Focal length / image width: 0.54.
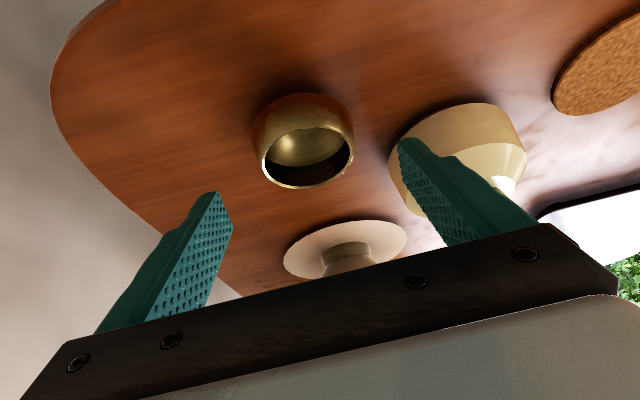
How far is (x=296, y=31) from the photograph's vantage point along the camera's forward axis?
0.192 m

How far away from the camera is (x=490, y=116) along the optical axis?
243 mm

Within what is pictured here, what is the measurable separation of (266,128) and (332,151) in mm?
63

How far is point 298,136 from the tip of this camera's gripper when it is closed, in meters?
0.079

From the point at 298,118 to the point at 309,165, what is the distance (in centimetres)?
6.4

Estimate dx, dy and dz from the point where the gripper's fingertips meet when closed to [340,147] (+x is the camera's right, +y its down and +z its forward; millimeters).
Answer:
(19, -30, 62)

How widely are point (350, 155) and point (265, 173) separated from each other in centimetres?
5.5

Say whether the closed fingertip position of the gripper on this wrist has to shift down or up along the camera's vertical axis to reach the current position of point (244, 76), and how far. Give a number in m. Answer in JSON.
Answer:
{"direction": "up", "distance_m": 0.066}

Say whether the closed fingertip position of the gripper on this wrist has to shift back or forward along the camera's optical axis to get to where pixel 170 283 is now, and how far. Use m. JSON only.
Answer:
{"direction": "back", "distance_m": 0.068}

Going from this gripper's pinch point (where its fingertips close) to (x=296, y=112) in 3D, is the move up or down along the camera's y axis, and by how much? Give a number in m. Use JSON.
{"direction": "up", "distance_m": 0.042}

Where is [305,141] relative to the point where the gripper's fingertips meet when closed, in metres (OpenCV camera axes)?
(-0.006, -0.035, 0.070)

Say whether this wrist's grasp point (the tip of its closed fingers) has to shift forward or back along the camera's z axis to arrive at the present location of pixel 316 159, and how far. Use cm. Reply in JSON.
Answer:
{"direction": "forward", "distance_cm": 7.1}

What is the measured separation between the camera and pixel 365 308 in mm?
65

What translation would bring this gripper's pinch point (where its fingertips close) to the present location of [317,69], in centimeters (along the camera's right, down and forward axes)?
(0.3, -7.2, 2.8)

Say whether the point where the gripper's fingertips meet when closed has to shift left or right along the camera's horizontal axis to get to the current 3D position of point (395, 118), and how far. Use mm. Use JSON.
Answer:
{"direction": "right", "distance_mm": 60}

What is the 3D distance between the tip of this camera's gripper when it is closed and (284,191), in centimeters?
12.7

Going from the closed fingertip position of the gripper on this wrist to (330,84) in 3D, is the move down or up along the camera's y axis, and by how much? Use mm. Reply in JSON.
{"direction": "up", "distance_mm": 67}

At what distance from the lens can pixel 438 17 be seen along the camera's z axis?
0.200 m

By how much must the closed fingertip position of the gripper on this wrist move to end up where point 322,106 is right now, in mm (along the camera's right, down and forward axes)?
(6, -47, 18)

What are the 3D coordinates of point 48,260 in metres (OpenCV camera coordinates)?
(-0.233, 0.052, 0.302)
